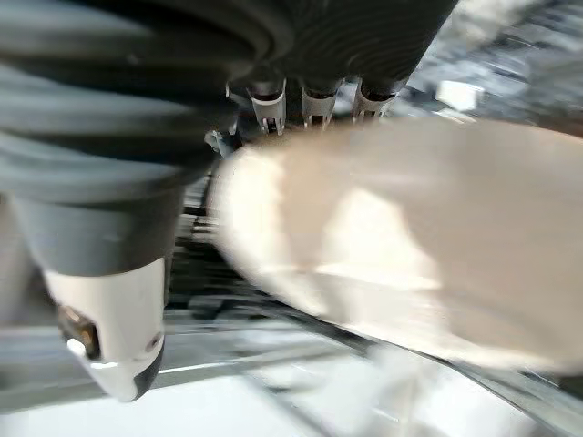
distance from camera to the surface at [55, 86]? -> 5.2 centimeters
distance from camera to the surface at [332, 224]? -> 11.8 centimeters
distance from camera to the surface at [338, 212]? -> 11.6 centimeters
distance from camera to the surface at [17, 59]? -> 4.8 centimeters
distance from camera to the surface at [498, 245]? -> 10.5 centimeters
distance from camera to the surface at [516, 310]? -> 11.7 centimeters
